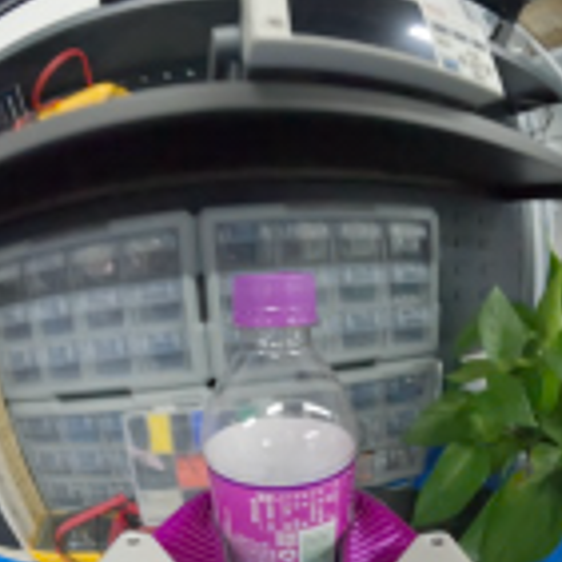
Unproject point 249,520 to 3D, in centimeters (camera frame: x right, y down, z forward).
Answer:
(-1.0, 7.3, 8.9)

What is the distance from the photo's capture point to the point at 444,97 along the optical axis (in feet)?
0.808

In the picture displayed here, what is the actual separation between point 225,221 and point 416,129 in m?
0.205

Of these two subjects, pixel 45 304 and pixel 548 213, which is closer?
pixel 45 304

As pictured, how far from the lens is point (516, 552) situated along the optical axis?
0.507 ft

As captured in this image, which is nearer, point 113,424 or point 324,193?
point 113,424

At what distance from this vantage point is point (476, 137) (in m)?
0.253

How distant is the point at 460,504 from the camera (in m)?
0.225

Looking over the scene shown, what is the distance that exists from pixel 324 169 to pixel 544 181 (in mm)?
361

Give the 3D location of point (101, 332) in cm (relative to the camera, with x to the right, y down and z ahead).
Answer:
(-19.3, 4.9, 33.7)

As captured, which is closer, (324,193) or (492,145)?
(492,145)

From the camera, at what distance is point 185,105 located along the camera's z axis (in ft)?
0.676

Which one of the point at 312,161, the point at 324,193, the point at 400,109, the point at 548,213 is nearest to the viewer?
the point at 400,109

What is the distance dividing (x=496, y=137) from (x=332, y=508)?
1.052 ft

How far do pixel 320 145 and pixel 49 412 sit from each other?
43.0 centimetres

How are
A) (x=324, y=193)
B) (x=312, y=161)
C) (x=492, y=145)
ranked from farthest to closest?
(x=324, y=193)
(x=312, y=161)
(x=492, y=145)

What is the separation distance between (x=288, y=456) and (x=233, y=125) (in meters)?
0.244

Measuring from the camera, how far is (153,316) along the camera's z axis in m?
0.346

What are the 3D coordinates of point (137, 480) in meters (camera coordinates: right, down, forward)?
(-0.152, 0.200, 0.296)

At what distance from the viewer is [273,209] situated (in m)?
0.364

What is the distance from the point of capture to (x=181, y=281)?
1.142 feet

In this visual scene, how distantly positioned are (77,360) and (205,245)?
0.191m

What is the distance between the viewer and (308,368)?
105 millimetres
